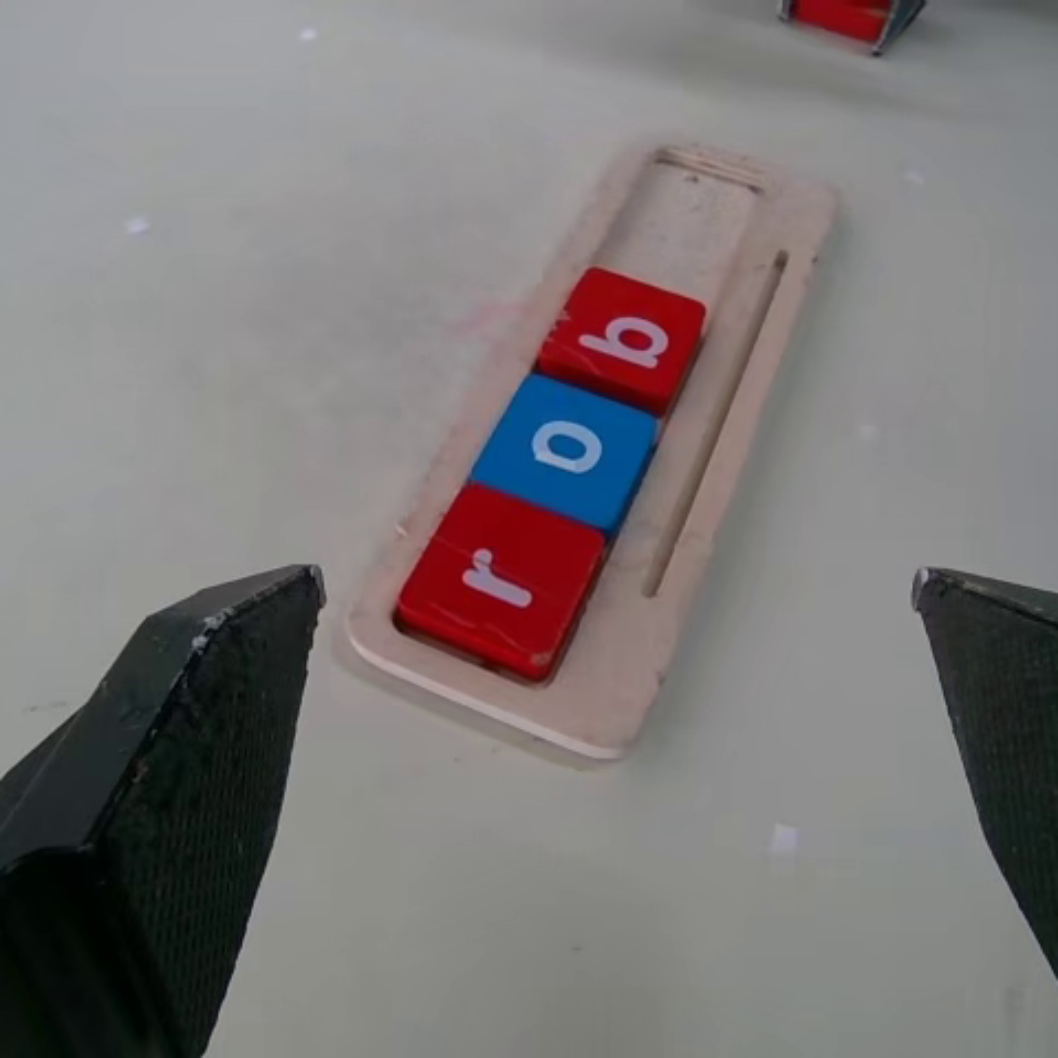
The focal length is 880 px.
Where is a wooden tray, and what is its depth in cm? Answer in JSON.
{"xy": [721, 230], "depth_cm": 22.5}
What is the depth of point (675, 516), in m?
0.179
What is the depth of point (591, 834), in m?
0.151
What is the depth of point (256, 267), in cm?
21.6
